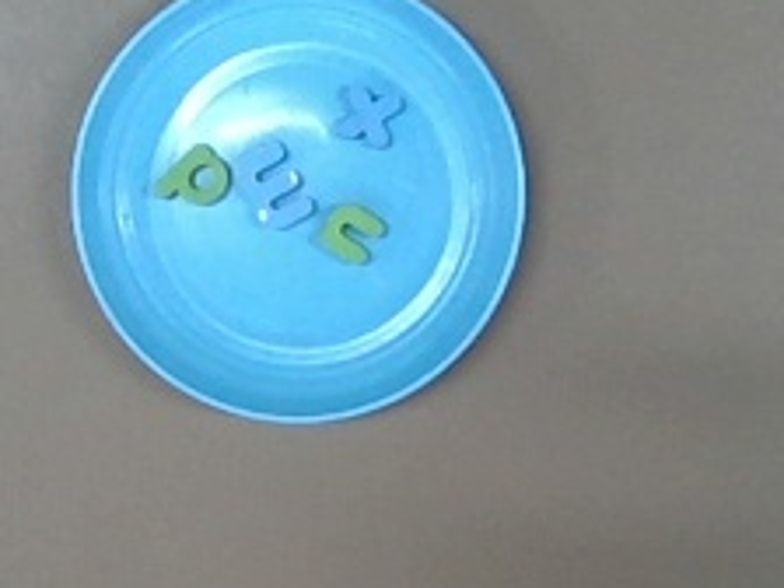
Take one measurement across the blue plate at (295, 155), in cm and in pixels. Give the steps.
Actual size ≈ 19.8 cm
Edges: (75, 194), (523, 194)
Size in pixels = 523 − 75 = 448 px
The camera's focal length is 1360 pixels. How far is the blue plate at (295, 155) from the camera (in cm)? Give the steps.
Distance = focal length × actual size ÷ size in pixels = 1360 × 19.8 ÷ 448 = 60.1 cm
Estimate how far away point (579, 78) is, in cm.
60.7
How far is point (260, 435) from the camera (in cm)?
63.5
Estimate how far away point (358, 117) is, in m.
0.605
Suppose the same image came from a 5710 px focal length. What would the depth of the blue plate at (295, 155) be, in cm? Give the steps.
Distance = focal length × actual size ÷ size in pixels = 5710 × 19.8 ÷ 448 = 252.4 cm
